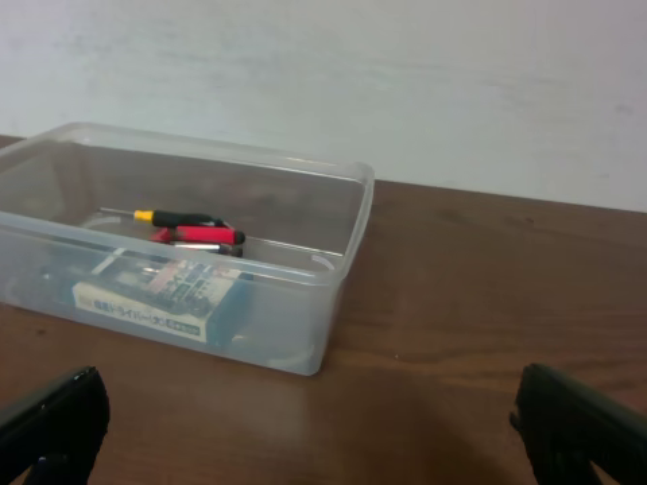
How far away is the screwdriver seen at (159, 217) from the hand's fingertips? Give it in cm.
38.3 centimeters
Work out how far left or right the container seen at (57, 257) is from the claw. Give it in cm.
17.2 centimeters to the left
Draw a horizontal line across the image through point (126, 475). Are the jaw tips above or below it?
above
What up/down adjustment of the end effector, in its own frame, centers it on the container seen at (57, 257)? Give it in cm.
6.5 centimeters down
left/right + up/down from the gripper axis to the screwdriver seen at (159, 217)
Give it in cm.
14.8 centimeters to the left, then 9.2 centimeters down
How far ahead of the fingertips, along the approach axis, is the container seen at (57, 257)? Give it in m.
0.196 meters
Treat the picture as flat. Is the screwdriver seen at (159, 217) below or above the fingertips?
above
